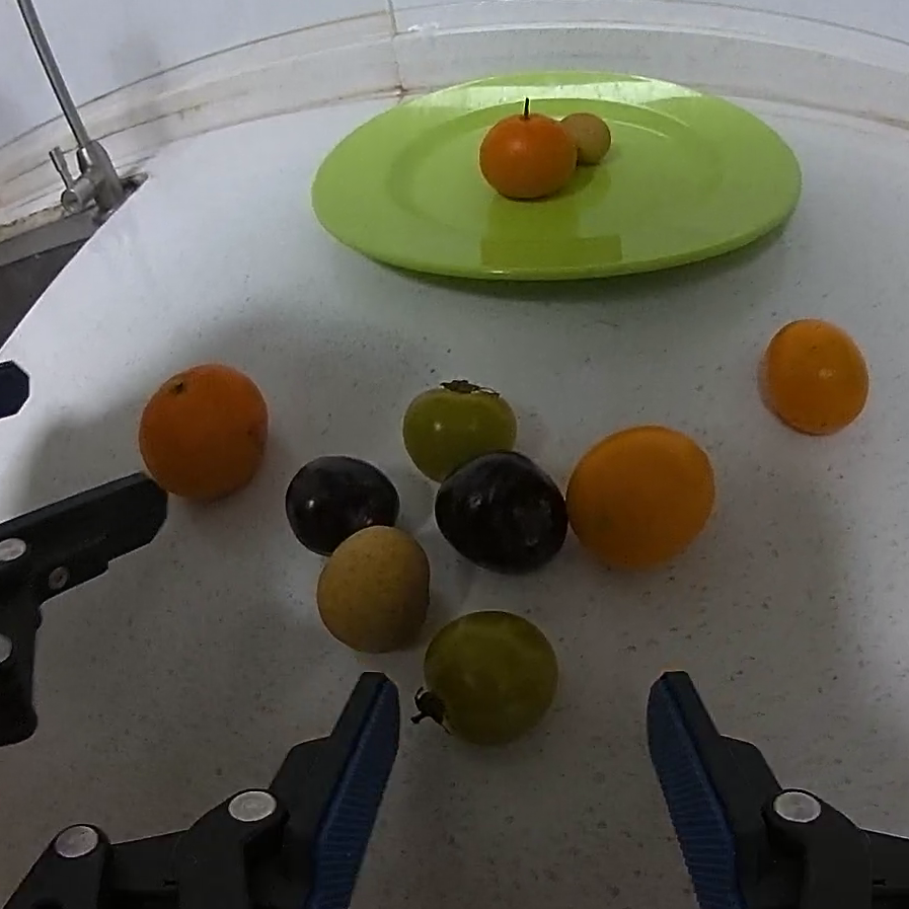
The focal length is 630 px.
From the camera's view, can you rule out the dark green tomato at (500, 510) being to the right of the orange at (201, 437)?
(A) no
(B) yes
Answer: A
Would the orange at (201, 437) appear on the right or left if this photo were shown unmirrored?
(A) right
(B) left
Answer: B
